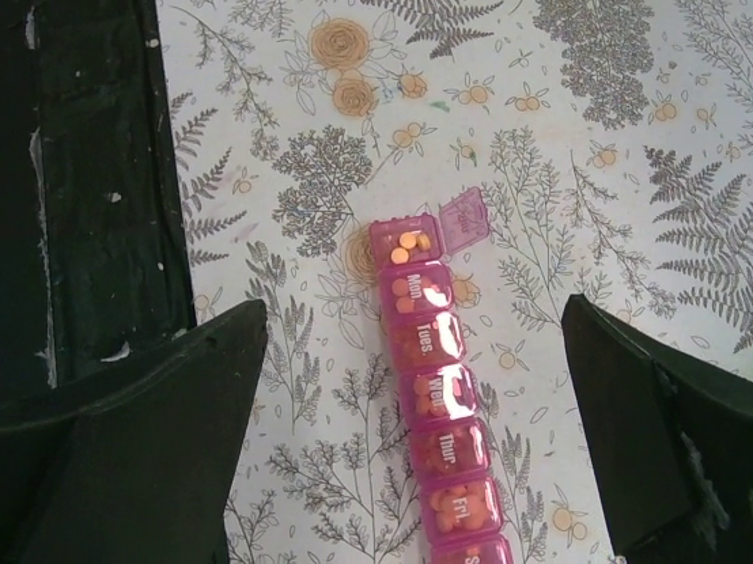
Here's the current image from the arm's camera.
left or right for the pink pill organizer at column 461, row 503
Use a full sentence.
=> In this image, the pink pill organizer at column 461, row 503 sits on the gripper's right.
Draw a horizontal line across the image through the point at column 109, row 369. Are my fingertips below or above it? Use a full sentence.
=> In the image, the fingertips are above the point at column 109, row 369.
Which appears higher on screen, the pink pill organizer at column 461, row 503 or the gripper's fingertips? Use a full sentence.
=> In the photo, the gripper's fingertips appear higher than the pink pill organizer at column 461, row 503.
